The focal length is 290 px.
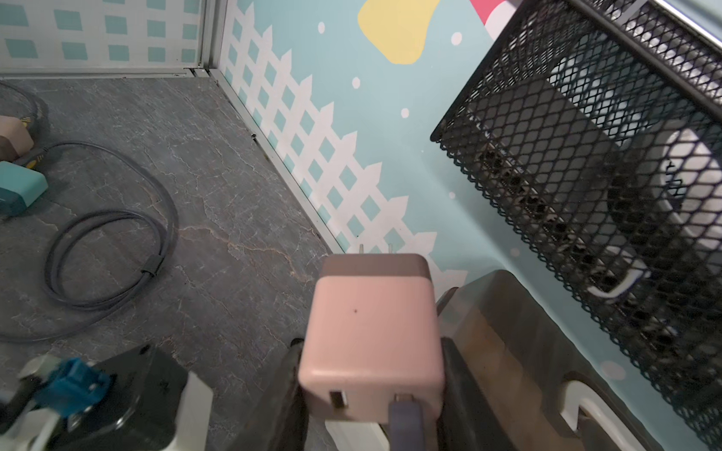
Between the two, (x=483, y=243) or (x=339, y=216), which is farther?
(x=339, y=216)

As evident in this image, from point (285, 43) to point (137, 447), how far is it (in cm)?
50.1

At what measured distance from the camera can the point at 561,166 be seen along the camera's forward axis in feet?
0.421

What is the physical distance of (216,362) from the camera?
33.9cm

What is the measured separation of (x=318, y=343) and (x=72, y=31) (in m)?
0.662

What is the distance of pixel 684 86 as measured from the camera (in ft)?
0.279

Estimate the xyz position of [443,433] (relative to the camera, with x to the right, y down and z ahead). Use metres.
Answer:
(0.024, 0.055, 0.086)

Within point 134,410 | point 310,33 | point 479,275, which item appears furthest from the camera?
point 310,33

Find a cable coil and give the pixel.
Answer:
(105, 267)

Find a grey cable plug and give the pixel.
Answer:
[403, 428]

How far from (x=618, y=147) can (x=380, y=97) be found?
0.305 metres

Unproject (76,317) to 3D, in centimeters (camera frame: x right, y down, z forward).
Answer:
(-28.8, 8.6, 30.3)

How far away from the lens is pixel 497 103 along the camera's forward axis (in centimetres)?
13.5

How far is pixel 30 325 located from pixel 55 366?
0.278 metres

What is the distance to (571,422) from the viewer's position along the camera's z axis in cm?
23.7

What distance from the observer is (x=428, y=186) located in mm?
374

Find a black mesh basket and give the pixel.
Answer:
(627, 156)

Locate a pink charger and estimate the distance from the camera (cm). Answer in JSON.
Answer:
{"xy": [373, 334], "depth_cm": 8.6}

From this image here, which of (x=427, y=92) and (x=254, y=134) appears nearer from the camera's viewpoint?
(x=427, y=92)

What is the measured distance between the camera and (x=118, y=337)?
310mm

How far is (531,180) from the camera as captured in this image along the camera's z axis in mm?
137
